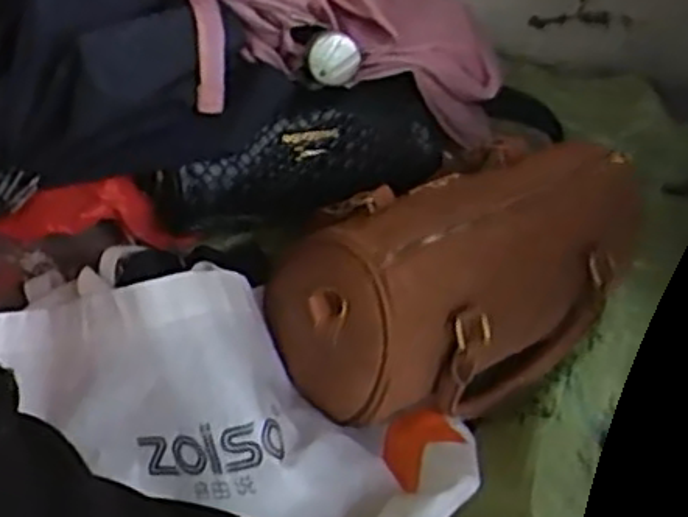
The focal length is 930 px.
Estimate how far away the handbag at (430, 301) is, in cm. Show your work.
Endpoints: (278, 353), (640, 194)
Actual span: about 26.9 cm
Span in pixels = sqrt((640 - 278)^2 + (353 - 194)^2) = 395 px
Distance = focal length * actual span / span in pixels = 930 * 26.9 / 395 = 63.3 cm
